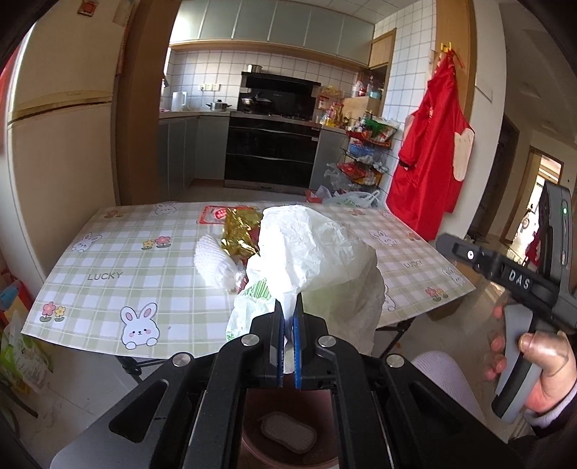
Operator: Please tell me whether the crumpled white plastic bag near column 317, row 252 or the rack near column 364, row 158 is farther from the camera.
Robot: Of the pair the crumpled white plastic bag near column 317, row 252 and the rack near column 364, row 158, the one farther out is the rack.
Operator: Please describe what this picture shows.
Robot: The picture shows a gripper in front of a table with a checked, rabbit-patterned cover, with crumpled packaging in view, a kitchen in the background, a red apron hanging on the right and part of a person's hand at the right edge.
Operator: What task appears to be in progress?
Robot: Clearing rubbish from a table
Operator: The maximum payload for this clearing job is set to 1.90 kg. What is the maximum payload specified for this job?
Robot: The maximum payload specified is 1.90 kg.
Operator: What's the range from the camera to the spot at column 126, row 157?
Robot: Looking through the camera, the spot at column 126, row 157 is about 0.68 m away.
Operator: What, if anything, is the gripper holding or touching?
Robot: The gripper is holding a crumpled, translucent white plastic bag.
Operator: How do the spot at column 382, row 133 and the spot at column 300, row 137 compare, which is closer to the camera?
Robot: Of the spot at column 300, row 137 and the spot at column 382, row 133, the one nearer the lens is the spot at column 382, row 133.
